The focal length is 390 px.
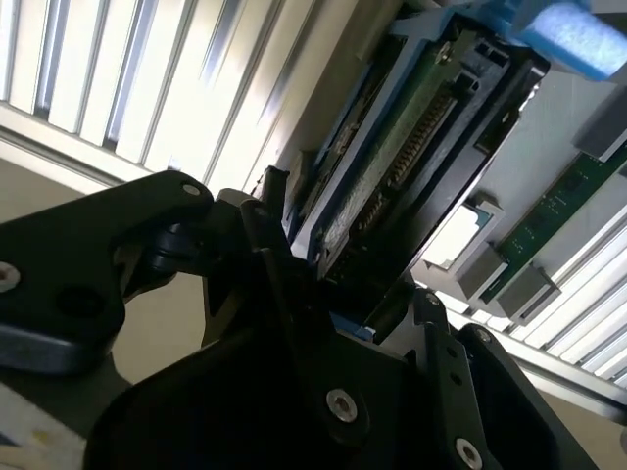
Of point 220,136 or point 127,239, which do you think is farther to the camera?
point 220,136

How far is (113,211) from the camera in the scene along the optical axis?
86 mm

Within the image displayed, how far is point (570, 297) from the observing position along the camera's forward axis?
29.1 centimetres

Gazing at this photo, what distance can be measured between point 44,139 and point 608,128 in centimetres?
33.9

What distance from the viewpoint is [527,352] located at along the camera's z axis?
32.5cm

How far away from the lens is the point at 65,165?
0.856 ft

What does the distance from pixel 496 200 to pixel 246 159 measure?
0.531ft

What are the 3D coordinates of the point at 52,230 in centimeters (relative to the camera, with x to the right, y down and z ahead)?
(-4.9, 0.0, 7.3)

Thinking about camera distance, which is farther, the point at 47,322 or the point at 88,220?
the point at 88,220

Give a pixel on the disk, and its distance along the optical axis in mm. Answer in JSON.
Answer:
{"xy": [392, 167], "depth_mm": 86}

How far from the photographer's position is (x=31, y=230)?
0.071m

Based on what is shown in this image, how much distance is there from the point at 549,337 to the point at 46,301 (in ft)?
1.166

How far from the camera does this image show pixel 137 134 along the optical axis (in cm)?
24.5

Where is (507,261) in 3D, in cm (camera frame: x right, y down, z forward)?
(12.7, 1.9, 24.9)

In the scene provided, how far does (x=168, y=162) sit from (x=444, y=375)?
0.732 feet

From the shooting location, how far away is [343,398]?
6.7cm

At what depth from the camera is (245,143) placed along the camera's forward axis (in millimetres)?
244

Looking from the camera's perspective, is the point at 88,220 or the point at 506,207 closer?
the point at 88,220
